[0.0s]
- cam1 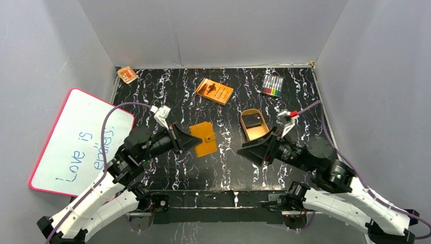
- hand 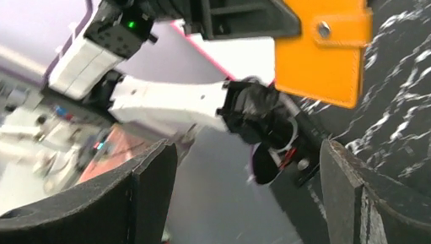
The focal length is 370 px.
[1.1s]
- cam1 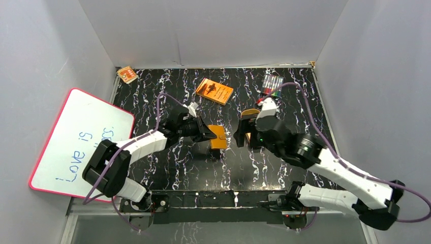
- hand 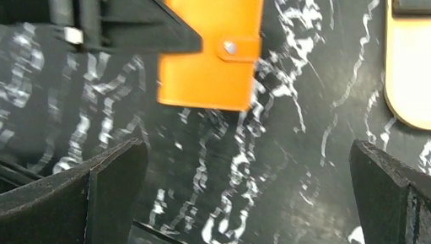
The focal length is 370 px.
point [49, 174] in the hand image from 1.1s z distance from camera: 48 centimetres
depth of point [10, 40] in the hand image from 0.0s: 74 centimetres
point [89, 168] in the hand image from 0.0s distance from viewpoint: 110 centimetres
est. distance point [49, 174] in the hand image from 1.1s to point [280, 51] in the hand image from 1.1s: 32 centimetres
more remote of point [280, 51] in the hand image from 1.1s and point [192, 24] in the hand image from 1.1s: Point [280, 51] in the hand image from 1.1s
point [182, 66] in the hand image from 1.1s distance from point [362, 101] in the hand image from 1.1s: 18 centimetres
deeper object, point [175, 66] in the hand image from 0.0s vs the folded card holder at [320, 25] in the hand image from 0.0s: Point [175, 66] in the hand image from 0.0s
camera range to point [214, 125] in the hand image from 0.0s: 58 centimetres
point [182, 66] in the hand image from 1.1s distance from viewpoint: 30 centimetres
